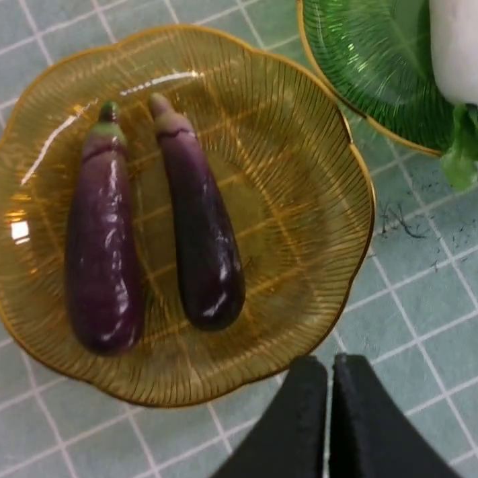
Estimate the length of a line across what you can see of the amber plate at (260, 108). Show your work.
Actual span ≈ 23.7 cm
Edges: (105, 46), (240, 386)
Span in the image = sqrt((240 - 105)^2 + (386 - 46)^2) = 366 px
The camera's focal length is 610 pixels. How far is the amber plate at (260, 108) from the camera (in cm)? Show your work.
Distance from the camera = focal length * actual span / span in the image = 610 * 23.7 / 366 = 39.5 cm
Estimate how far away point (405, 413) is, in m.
0.398
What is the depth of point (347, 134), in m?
0.396
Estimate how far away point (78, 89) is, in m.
0.399
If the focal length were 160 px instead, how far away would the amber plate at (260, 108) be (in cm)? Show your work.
Distance from the camera = focal length * actual span / span in the image = 160 * 23.7 / 366 = 10.4 cm
